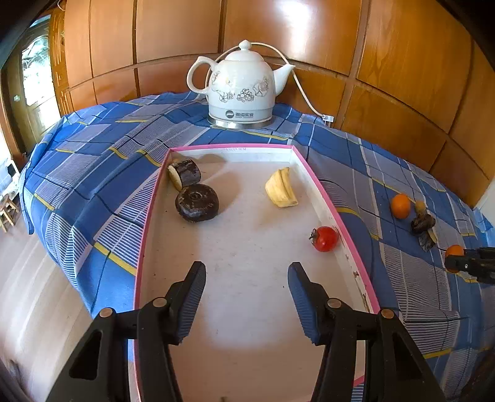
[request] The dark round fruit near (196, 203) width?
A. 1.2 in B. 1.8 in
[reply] B. 1.8 in
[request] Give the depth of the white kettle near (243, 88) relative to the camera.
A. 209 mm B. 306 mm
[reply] B. 306 mm
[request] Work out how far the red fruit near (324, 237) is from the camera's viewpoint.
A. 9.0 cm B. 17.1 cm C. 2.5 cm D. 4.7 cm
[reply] B. 17.1 cm
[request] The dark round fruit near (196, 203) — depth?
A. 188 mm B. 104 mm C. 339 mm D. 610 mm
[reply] A. 188 mm
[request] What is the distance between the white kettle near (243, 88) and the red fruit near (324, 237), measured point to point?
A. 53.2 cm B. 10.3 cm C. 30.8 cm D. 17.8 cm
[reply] C. 30.8 cm
